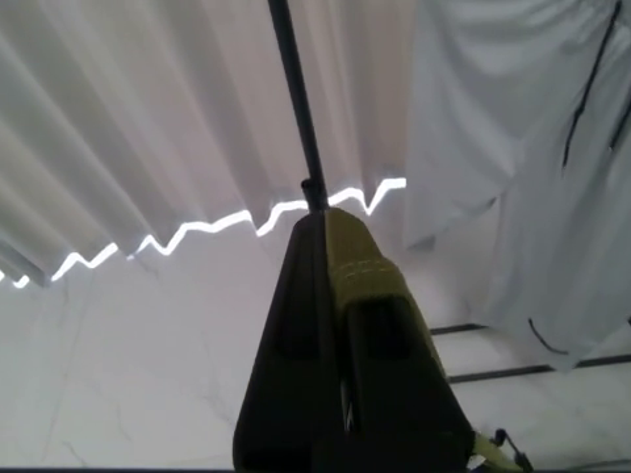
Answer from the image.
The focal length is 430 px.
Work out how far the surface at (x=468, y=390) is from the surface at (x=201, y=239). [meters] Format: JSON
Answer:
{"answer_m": 1.041}
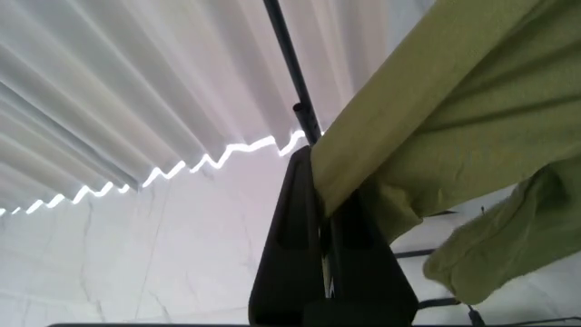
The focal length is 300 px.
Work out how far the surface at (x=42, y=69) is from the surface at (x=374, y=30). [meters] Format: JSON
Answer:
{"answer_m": 1.306}
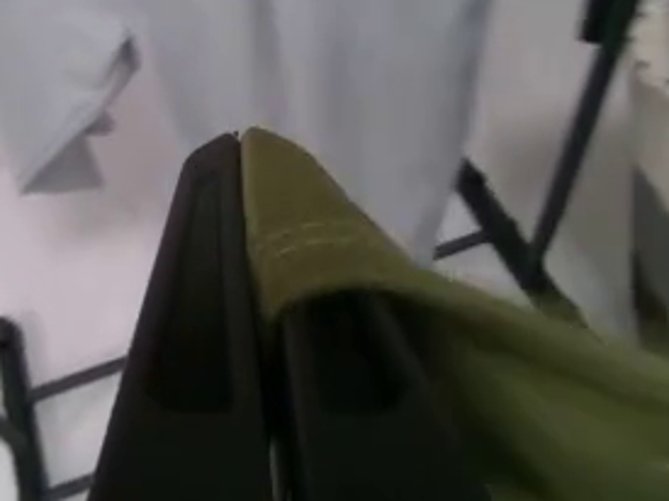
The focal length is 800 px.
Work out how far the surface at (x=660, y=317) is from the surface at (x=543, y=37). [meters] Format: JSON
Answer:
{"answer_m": 0.601}
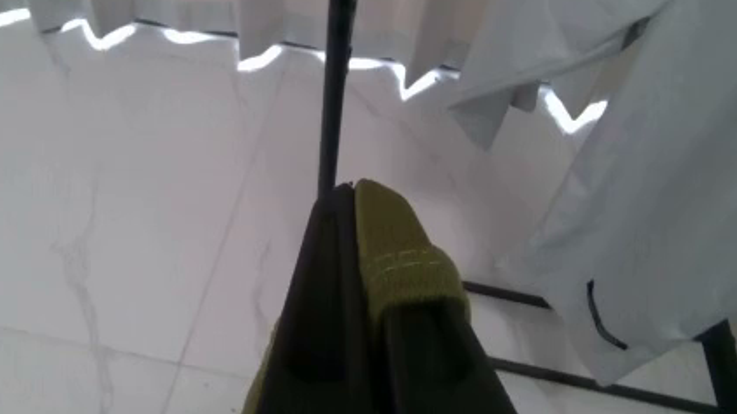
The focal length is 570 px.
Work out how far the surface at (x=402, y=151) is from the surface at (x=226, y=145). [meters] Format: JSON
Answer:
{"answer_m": 0.394}
